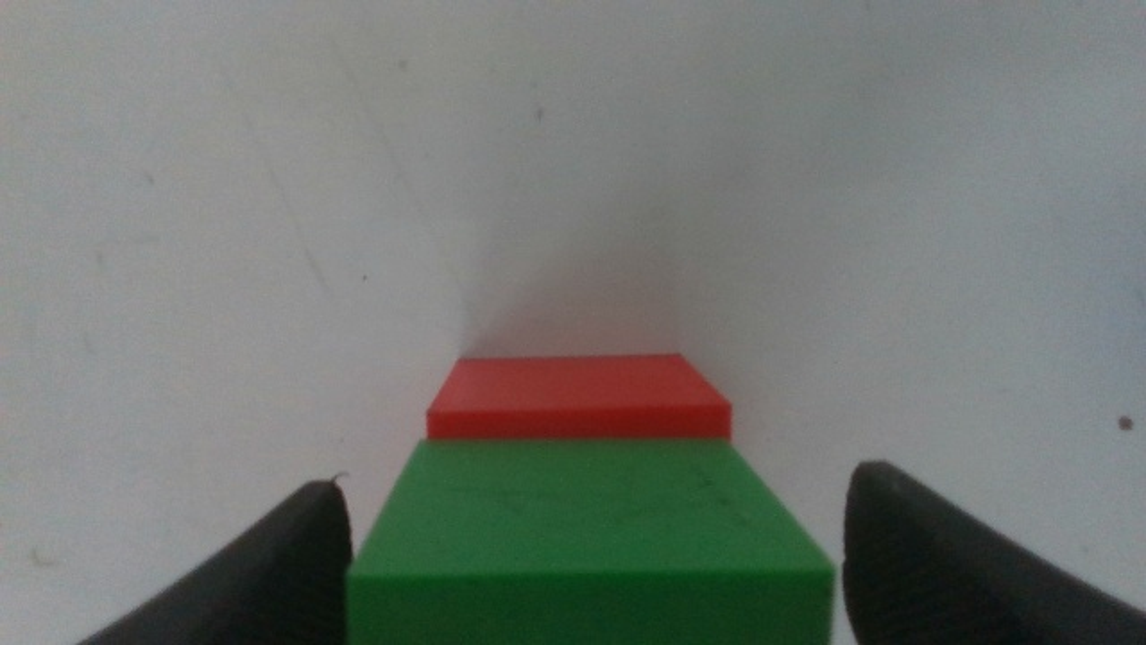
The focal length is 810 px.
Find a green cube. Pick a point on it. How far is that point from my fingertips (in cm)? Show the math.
Where the fingertips would meet: pixel (607, 521), depth ≈ 11.9 cm
Green cube: pixel (547, 543), depth ≈ 9.6 cm
Ahead = object depth - fingertip depth = 9.6 - 11.9 = -2.3 cm
Right of the fingertips ≈ -0.8 cm
Down from the fingertips ≈ -0.3 cm
Total distance = sqrt(ahead^2 + right^2 + down^2) = sqrt((-2.3)^2 + (-0.8)^2 + (-0.3)^2) = 2.5 cm
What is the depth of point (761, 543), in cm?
10.5
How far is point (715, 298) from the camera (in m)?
0.18
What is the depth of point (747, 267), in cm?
17.9
